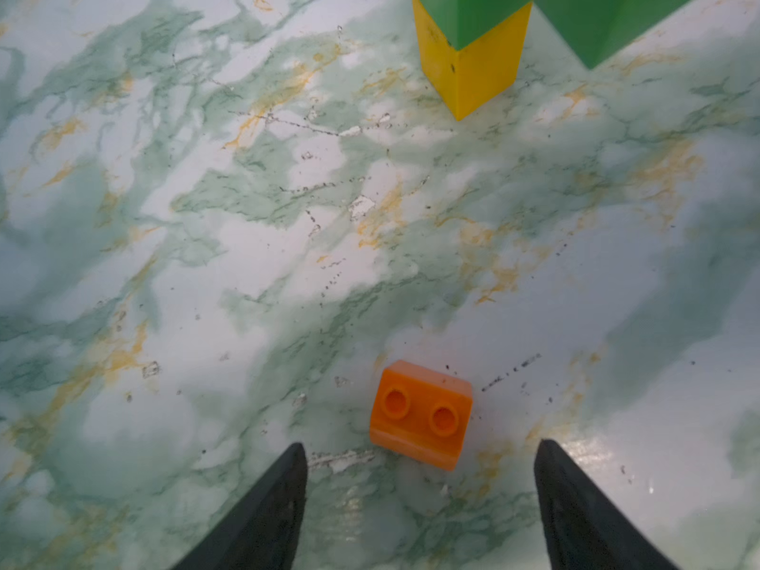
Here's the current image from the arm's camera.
**Question:** Does the TCP fall short of the loose orange brick after 2 in along its heading? Reply YES or NO.
**Answer:** NO

